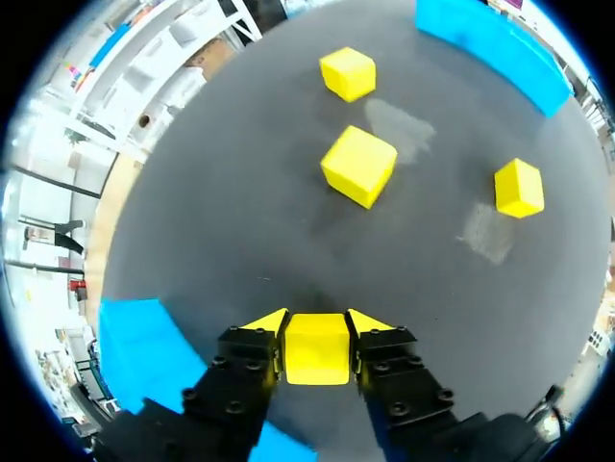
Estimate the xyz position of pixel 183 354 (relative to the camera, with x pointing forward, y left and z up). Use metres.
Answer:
(0.121, 0.113, -0.101)

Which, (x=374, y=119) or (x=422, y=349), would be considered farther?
(x=374, y=119)

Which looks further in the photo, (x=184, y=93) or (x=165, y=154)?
(x=184, y=93)

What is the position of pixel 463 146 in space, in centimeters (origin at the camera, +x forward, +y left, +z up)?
(11.4, -11.2, 6.8)

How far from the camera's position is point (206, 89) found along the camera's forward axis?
6.95 inches

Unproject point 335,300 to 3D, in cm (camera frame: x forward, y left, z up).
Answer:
(12.0, -1.2, -4.0)

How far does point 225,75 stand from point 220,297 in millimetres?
252

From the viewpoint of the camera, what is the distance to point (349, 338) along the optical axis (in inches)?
3.42

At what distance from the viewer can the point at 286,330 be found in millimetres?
92

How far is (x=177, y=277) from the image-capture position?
0.476ft

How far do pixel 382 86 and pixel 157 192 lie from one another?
0.811 ft

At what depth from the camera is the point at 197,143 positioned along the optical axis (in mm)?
162

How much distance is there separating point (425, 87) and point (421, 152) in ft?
0.254

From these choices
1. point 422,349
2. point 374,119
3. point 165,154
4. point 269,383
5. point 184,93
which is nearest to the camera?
point 269,383

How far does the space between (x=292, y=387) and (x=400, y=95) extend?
0.241m

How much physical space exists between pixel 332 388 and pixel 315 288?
7.5 centimetres

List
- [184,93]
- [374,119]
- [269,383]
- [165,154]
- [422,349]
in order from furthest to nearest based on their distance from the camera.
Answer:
[184,93], [165,154], [374,119], [422,349], [269,383]

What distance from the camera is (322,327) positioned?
0.308 ft

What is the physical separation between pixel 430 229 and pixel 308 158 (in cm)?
9.4

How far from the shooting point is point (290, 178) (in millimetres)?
136

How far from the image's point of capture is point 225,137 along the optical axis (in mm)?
154

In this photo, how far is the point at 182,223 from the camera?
151 mm

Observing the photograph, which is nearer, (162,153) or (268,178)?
(268,178)
